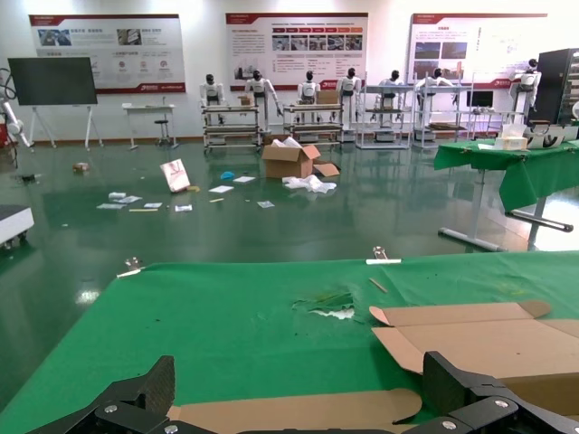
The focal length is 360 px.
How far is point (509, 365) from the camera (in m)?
0.412
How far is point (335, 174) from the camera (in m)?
4.840
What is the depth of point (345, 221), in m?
3.267
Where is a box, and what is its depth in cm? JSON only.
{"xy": [284, 162], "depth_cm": 456.0}
